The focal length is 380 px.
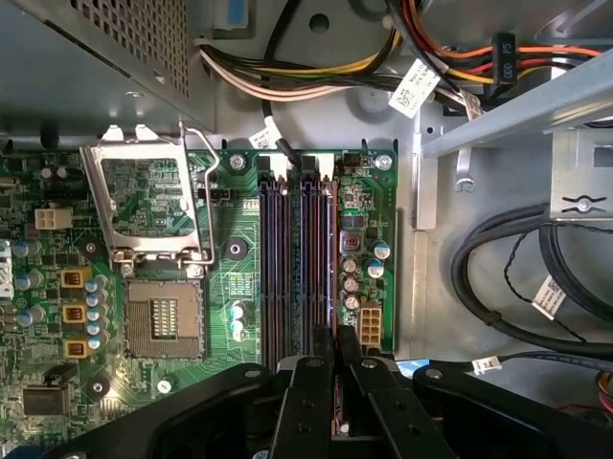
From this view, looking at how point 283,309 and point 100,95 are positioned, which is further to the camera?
point 283,309

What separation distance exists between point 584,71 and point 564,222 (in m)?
0.096

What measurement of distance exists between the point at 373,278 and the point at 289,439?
0.118 meters

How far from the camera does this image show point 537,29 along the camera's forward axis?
156 millimetres

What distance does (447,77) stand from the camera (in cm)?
15.1

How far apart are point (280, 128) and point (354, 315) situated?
0.101 m

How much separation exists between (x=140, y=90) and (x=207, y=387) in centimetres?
9.1

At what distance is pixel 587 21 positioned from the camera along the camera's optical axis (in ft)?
0.500

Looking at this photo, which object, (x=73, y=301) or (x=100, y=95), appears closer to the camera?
(x=100, y=95)

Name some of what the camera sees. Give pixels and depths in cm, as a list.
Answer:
- green motherboard (230, 288): 19.3 cm
- open CPU socket (163, 315): 19.4 cm
- ram (331, 258): 18.1 cm

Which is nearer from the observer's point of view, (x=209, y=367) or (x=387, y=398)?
(x=387, y=398)

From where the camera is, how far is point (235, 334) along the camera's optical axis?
0.641 ft

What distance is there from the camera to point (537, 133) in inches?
5.68

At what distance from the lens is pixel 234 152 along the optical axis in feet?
0.612

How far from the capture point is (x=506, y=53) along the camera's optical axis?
157mm

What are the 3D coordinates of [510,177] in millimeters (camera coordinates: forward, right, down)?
(198, 108, -30)

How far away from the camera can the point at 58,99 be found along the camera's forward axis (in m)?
0.127

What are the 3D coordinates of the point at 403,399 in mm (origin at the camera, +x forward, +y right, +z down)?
(91, 23, 40)
